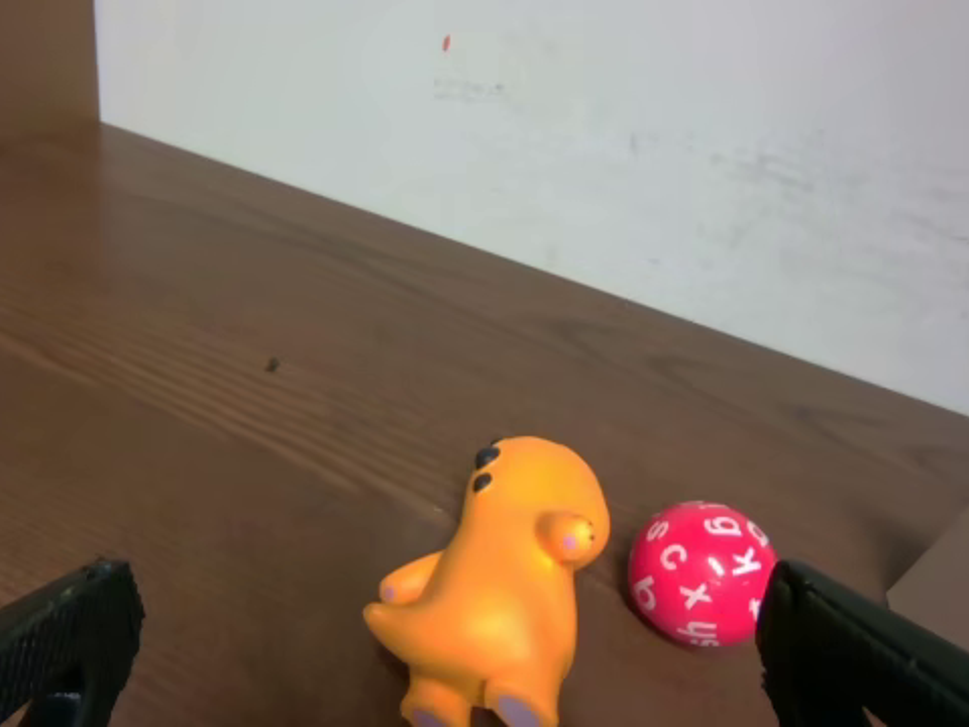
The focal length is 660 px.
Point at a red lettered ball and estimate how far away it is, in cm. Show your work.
Location: (705, 572)
Opposite edges: (678, 640), (718, 504)
Apparent size = √((718 - 678)² + (640 - 504)²) = 142 px
Actual size ≈ 6.2 cm
Distance from the camera = focal length × actual size / apparent size = 660 × 6.2 / 142 = 28.8 cm
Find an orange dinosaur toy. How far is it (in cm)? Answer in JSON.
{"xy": [507, 576], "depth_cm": 23.3}
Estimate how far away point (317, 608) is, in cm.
27.8
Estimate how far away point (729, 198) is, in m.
0.54
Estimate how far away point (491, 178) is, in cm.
59.1
